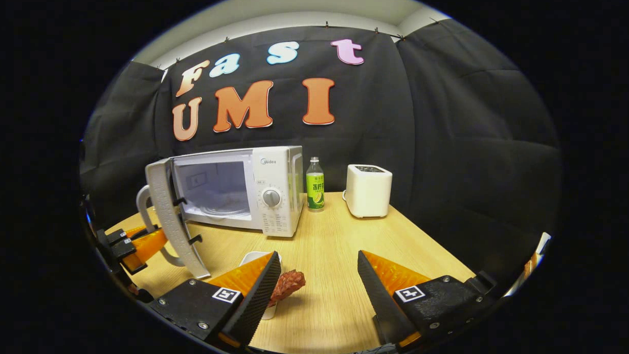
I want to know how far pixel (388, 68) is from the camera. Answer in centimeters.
Roughly 68.1 cm

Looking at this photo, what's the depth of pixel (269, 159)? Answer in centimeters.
Roughly 33.7 cm

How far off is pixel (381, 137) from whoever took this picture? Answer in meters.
Roughly 0.779 m

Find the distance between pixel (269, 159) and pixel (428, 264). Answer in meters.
Roughly 0.429 m

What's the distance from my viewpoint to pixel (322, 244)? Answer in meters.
Roughly 0.360 m

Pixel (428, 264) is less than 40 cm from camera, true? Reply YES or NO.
YES

